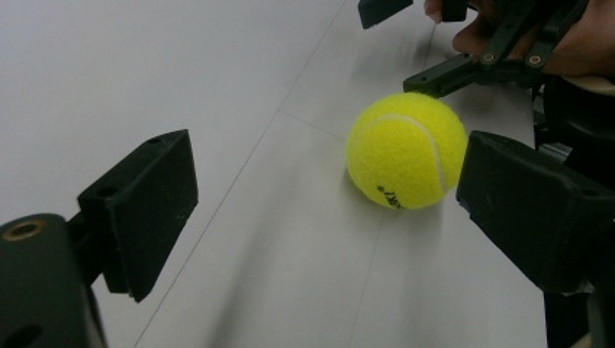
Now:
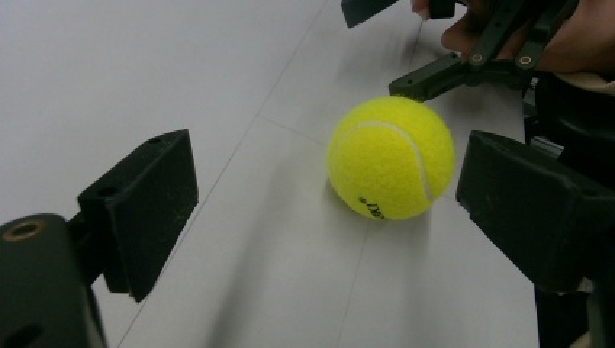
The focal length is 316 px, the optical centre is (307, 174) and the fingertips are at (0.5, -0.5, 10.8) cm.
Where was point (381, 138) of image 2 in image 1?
[400, 130]
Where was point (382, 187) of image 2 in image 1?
[400, 176]
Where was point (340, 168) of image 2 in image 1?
[359, 159]
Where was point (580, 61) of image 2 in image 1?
[588, 64]
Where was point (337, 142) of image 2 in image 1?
[357, 134]
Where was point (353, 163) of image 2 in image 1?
[372, 153]
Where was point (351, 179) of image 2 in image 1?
[370, 168]
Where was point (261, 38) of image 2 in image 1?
[281, 38]
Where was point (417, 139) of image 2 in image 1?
[433, 132]
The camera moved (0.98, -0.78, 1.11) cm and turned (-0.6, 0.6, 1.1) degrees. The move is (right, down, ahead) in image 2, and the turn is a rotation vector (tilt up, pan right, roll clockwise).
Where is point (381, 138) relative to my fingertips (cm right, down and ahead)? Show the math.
In image 1: (400, 130)
Lens distortion: small
Without the rotation = (400, 130) rotated by (0.6, -0.6, -1.1) degrees = (396, 125)
Disparity in x = 396 - 381 = 15 px
Pixels from centre = 396 - 307 = 89 px
Depth = (focal length * move right - pixels from centre * move ahead) / disparity = (316 * 0.98 - 89 * 1.11) / 15 = (309.68 - 98.79) / 15 = 210.89 / 15 = 14.1 cm
Right of the camera = (x - centre x) * depth / focal length = (381 - 307) * 14.1 / 316 = 3.3 cm
Down from the camera = (y - centre y) * depth / focal length = (138 - 174) * 14.1 / 316 = -1.6 cm
From the fingertips = (right, down, depth) - fingertips = (3.3, -1.6, 14.1) - (0.5, -0.5, 10.8) = (2.8, -1.1, 3.3) cm
If I closed now, would that point be between the fingertips? no
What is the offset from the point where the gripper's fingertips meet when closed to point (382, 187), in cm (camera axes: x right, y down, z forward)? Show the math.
In image 1: (400, 176)
Lens distortion: small
Without the rotation = (400, 176) rotated by (0.6, -0.6, -1.1) degrees = (396, 171)
Disparity in y = 171 - 187 = -16 px
Pixels from centre = 171 - 174 = -3 px
Depth = (focal length * move down - pixels from centre * move ahead) / disparity = (316 * (-0.78) - (-3) * 1.11) / (-16) = (-246.48 - (-3.33)) / (-16) = -243.15 / (-16) = 15.2 cm
Right of the camera = (x - centre x) * depth / focal length = (382 - 307) * 15.2 / 316 = 3.6 cm
Down from the camera = (y - centre y) * depth / focal length = (187 - 174) * 15.2 / 316 = 0.6 cm
From the fingertips = (right, down, depth) - fingertips = (3.6, 0.6, 15.2) - (0.5, -0.5, 10.8) = (3.1, 1.1, 4.4) cm
If I closed now, would that point be between the fingertips? no
